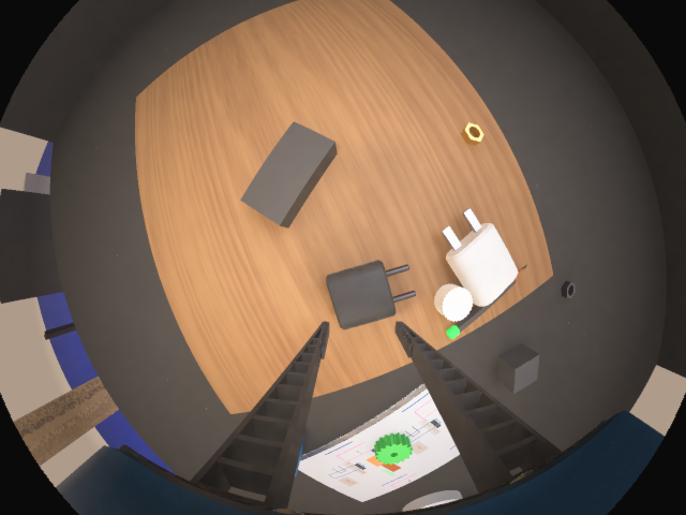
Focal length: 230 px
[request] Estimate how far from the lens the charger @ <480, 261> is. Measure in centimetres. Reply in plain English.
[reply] 13.5 centimetres or so.
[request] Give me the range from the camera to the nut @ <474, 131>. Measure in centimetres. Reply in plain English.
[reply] 15.0 centimetres, roughly.
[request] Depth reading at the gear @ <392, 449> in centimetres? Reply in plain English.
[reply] Somewhere near 14.6 centimetres.
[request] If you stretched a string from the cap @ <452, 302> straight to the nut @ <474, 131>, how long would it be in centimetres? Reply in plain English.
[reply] About 14.1 centimetres apart.
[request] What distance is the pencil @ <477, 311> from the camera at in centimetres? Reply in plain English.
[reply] That's 15.2 centimetres.
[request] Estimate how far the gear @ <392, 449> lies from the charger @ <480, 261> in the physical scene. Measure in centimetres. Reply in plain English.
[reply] Roughly 17.0 centimetres in a straight line.
